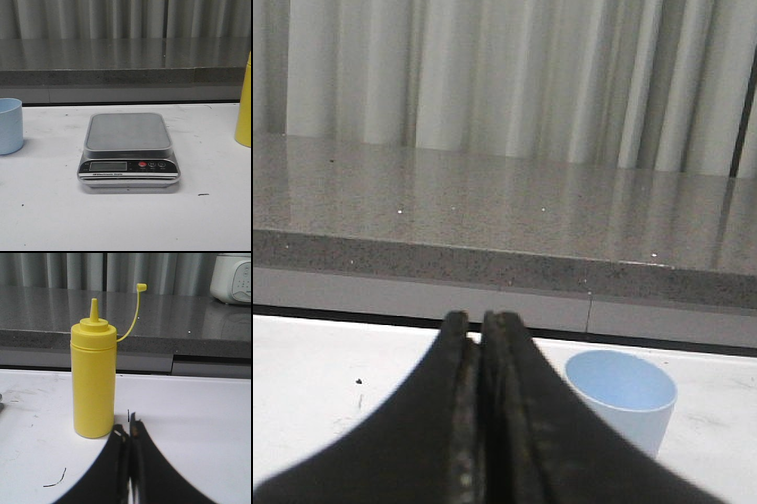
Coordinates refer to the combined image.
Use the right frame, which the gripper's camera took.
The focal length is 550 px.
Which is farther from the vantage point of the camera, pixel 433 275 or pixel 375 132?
pixel 375 132

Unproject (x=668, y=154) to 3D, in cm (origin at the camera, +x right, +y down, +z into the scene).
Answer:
(34.4, -20.6, 117.9)

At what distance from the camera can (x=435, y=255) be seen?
22.80 inches

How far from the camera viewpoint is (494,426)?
0.310 feet

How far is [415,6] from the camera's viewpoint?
42.20 inches

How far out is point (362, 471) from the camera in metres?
0.063

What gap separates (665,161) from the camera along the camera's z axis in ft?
3.886

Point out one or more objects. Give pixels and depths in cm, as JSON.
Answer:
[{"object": "cup", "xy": [621, 398], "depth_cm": 42.3}]

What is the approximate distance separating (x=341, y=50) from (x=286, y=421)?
0.870m

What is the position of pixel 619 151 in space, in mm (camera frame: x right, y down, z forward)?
(246, -217, 1194)

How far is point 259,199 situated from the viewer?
667 millimetres

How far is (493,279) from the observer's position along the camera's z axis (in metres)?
0.591

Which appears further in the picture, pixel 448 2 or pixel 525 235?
pixel 448 2

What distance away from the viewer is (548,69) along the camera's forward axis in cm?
112.9

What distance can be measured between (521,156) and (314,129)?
17.48 inches

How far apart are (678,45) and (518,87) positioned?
1.073 ft

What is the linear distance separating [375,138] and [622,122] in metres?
0.522

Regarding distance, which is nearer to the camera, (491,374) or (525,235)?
(491,374)
